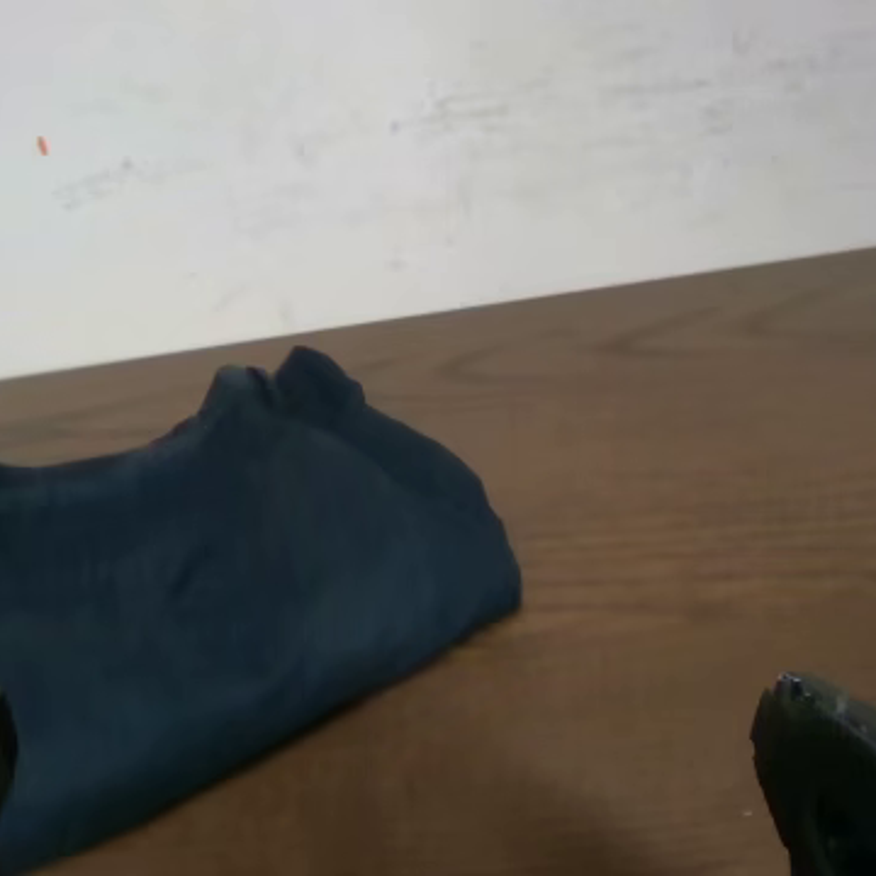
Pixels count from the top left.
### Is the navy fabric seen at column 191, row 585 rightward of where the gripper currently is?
No

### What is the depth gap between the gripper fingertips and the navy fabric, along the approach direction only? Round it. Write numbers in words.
Nineteen centimetres

